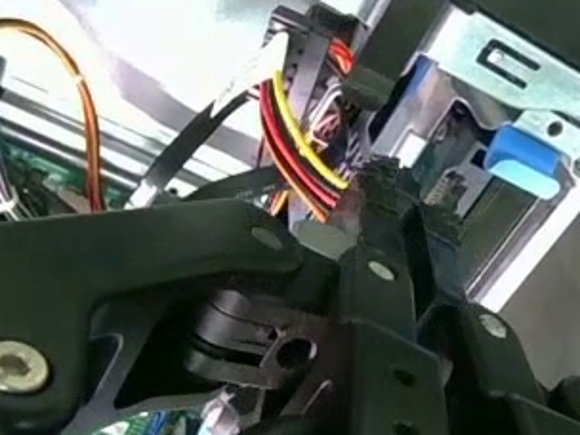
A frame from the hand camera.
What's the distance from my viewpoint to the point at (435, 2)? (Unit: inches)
approx. 5.4 inches
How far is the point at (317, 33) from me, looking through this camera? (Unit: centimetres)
approx. 18.2 centimetres
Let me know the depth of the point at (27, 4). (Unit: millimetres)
approx. 302 millimetres
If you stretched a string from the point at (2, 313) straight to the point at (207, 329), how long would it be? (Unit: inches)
approx. 1.5 inches
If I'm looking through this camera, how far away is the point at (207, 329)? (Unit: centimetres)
approx. 10.9 centimetres
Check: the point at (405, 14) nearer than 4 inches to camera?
no
